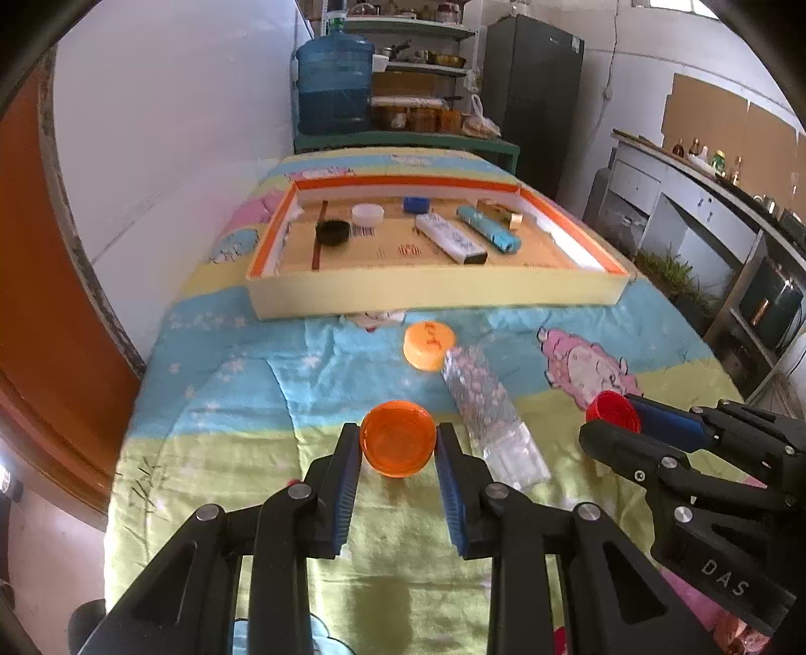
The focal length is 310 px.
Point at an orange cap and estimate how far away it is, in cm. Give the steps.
Location: (398, 433)
Edge pixels: (397, 400), (397, 477)
Span in pixels = 477 − 400 = 77 px
Actual span ≈ 3.1 cm
Distance = focal length × actual span / span in pixels = 310 × 3.1 / 77 = 12.5 cm
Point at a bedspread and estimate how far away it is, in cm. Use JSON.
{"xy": [242, 399], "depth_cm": 14.7}
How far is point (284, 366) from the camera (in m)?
0.165
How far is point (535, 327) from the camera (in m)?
0.198
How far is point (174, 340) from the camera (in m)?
0.174
